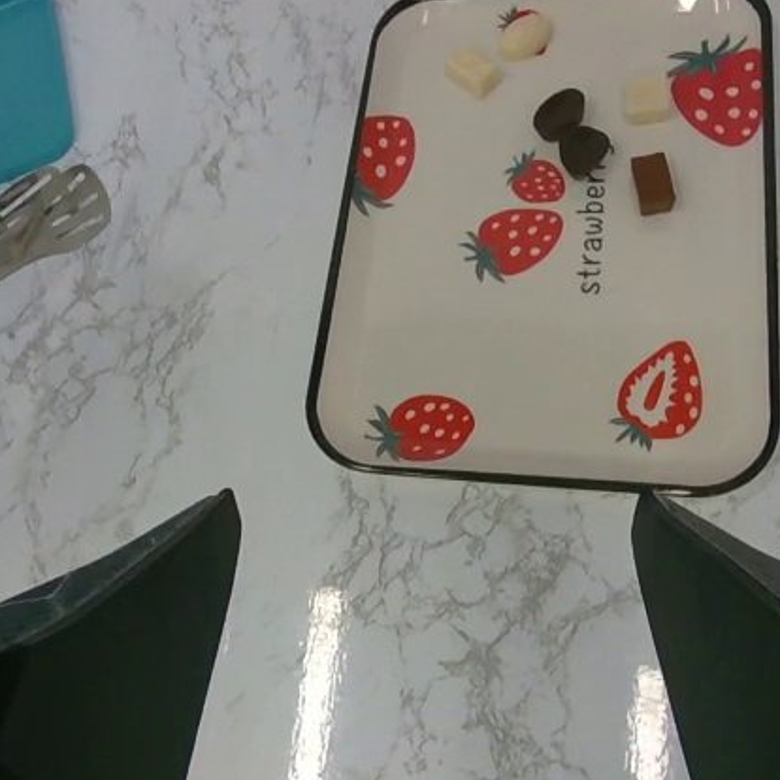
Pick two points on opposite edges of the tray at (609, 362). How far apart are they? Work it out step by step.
Actual size ≈ 26.8 cm
Edge pixels: (340, 221), (775, 236)
Apparent size = √((775 - 340)² + (236 - 221)²) = 435 px
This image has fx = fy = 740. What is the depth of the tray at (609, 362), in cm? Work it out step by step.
Distance = focal length · actual size / apparent size = 740 · 26.8 / 435 = 45.6 cm
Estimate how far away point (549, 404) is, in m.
0.428
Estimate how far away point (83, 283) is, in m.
0.520
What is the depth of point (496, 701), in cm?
38.8
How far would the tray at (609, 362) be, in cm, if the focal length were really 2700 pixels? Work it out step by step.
Distance = focal length · actual size / apparent size = 2700 · 26.8 / 435 = 166.3 cm
